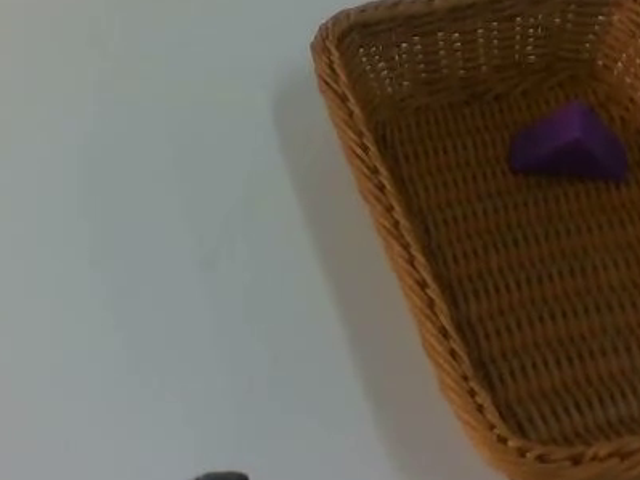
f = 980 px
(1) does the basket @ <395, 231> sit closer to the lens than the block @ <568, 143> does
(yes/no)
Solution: yes
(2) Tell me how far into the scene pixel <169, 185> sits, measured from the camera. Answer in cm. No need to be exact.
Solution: Roughly 56 cm from the viewpoint.
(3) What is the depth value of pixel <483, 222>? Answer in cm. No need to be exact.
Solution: I'd say 53 cm.
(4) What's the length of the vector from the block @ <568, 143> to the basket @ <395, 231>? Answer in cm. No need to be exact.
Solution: That's roughly 13 cm.
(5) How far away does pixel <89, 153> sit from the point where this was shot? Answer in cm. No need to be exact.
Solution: 57 cm.
